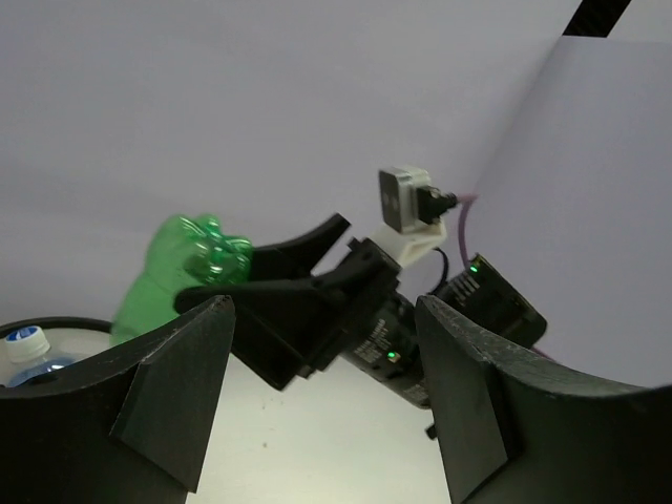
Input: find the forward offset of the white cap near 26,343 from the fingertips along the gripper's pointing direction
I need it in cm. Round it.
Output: 11
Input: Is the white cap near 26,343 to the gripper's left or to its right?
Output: left
